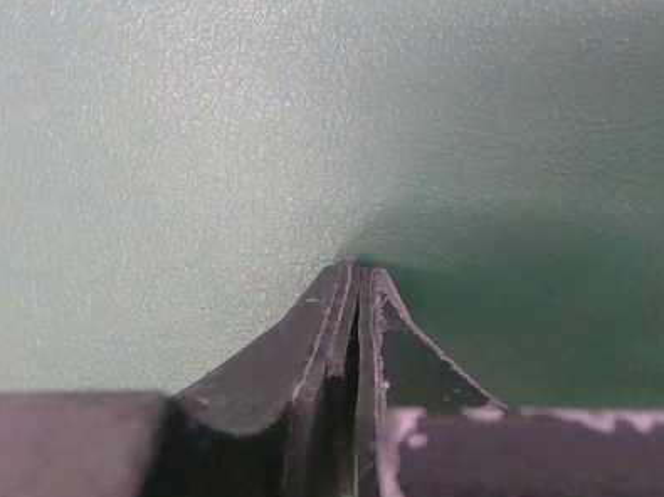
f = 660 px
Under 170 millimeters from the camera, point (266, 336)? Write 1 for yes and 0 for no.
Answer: 1
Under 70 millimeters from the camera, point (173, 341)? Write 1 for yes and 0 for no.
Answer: 0
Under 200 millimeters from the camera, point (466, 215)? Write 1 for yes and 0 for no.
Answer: 1
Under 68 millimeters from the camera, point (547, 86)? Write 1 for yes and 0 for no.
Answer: 0
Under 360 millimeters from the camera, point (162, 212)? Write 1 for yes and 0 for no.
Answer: 1
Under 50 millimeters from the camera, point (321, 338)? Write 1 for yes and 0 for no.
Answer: 0
